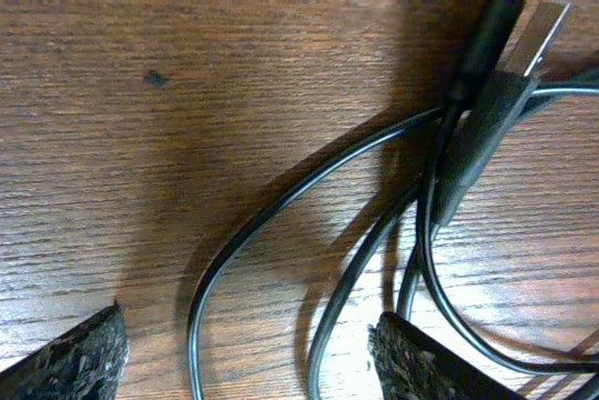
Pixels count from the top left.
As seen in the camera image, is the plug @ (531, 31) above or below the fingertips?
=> above
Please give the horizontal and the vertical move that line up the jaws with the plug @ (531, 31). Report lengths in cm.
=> 5.5 right / 7.1 up
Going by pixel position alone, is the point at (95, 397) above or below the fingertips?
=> below
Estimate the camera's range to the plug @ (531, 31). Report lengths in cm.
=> 7.0
